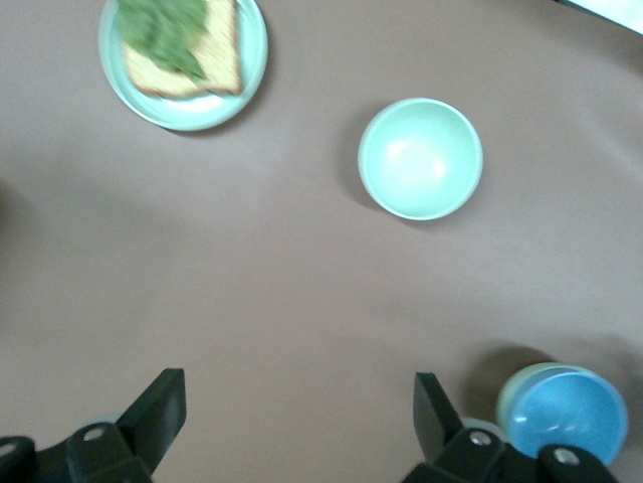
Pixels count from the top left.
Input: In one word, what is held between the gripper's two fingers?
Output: Nothing.
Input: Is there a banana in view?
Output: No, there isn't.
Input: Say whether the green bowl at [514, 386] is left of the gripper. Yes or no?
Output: No
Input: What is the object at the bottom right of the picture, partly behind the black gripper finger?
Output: It is a blue bowl stacked with a paler one.
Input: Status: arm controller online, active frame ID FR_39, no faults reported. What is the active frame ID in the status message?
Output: The active frame ID is FR_39.
